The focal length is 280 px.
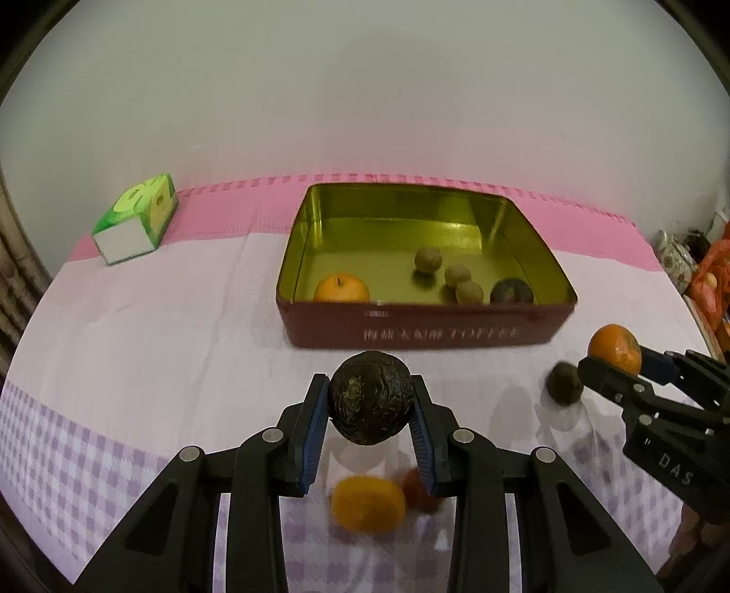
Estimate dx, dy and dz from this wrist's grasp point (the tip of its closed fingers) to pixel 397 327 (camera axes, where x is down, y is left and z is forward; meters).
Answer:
(-0.022, -0.021, 0.054)

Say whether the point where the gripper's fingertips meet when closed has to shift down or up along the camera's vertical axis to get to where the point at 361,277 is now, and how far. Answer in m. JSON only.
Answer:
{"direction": "up", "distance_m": 0.062}

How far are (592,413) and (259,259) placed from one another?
1.125ft

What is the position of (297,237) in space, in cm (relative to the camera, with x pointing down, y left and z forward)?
(-6.2, 6.0, 23.7)

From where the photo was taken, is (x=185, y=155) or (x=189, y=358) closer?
(x=189, y=358)

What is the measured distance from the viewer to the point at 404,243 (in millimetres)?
292

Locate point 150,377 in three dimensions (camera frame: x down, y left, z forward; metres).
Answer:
(0.058, 0.178, 0.176)

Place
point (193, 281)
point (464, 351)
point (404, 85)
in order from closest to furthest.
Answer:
point (464, 351) < point (193, 281) < point (404, 85)

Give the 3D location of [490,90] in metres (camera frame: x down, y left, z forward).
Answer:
(-0.317, -0.181, 0.287)

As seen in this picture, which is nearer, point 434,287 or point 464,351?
point 464,351

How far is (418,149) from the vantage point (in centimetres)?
36.9

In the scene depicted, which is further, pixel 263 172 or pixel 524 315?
pixel 263 172

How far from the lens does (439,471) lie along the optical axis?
0.063 metres

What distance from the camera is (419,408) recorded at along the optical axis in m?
0.090

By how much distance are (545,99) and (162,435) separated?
24.16 inches

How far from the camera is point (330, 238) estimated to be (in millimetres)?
293

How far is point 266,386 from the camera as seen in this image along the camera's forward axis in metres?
0.182

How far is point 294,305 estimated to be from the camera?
169 millimetres

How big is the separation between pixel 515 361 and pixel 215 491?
0.705ft

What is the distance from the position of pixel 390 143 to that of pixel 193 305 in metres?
0.340

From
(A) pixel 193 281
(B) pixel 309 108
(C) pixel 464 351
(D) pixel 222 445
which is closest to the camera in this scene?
(D) pixel 222 445

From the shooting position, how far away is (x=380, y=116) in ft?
1.091

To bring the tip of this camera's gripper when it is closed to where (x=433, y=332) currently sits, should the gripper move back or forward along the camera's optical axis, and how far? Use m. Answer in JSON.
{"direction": "forward", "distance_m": 0.059}

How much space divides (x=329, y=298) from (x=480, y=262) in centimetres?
17.2

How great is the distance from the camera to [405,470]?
14.9cm

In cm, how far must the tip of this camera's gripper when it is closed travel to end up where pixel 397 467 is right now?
6.8

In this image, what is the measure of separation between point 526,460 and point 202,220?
1.347 feet
